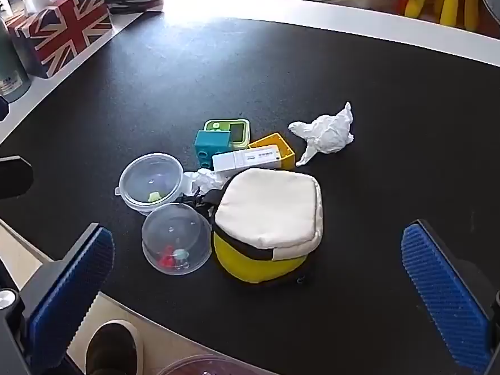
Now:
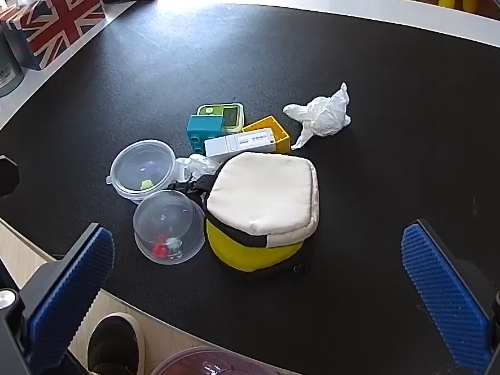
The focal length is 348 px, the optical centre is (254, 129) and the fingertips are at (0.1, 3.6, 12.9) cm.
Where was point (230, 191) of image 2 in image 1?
[238, 206]
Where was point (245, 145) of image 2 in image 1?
[252, 161]
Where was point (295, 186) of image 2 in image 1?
[300, 202]
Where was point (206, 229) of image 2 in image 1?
[213, 241]
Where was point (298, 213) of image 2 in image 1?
[302, 228]
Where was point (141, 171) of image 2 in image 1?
[150, 183]
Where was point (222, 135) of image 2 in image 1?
[229, 150]
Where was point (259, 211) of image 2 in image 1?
[266, 225]
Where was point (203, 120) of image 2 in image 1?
[210, 135]
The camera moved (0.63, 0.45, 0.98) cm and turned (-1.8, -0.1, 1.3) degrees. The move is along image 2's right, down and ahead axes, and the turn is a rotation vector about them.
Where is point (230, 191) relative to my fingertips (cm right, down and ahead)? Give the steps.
Same point in image 1: (238, 206)
Lens distortion: small
Without the rotation = (238, 206) rotated by (1.8, 0.1, -1.3) degrees = (240, 195)
Disparity in x = 240 - 230 = 10 px
Pixels from centre = 240 - 254 = -14 px
Depth = (focal length × move right - pixels from centre × move ahead) / disparity = (348 × 0.63 - (-14) × 0.98) / 10 = (219.24 - (-13.72)) / 10 = 232.96 / 10 = 23.3 cm
Right of the camera = (x - centre x) × depth / focal length = (230 - 254) × 23.3 / 348 = -1.6 cm
Down from the camera = (y - centre y) × depth / focal length = (191 - 129) × 23.3 / 348 = 4.2 cm
Offset = (right, down, depth) - fingertips = (-1.6, 4.2, 23.3) - (0.1, 3.6, 12.9) = (-1.7, 0.6, 10.4) cm
Would closing now pinch that exact spot? no
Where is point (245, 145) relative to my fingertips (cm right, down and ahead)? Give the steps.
Same point in image 1: (252, 161)
Lens distortion: small
Without the rotation = (252, 161) rotated by (1.8, 0.1, -1.3) degrees = (253, 150)
Disparity in x = 253 - 245 = 8 px, too small to triangulate
Depth ≈ 28.0 cm
Right of the camera = (x - centre x) × depth / focal length = (245 - 254) × 28.0 / 348 = -0.7 cm
Down from the camera = (y - centre y) × depth / focal length = (145 - 129) × 28.0 / 348 = 1.3 cm
Offset = (right, down, depth) - fingertips = (-0.7, 1.3, 28.0) - (0.1, 3.6, 12.9) = (-0.8, -2.3, 15.1) cm
Would closing now pinch that exact spot? no
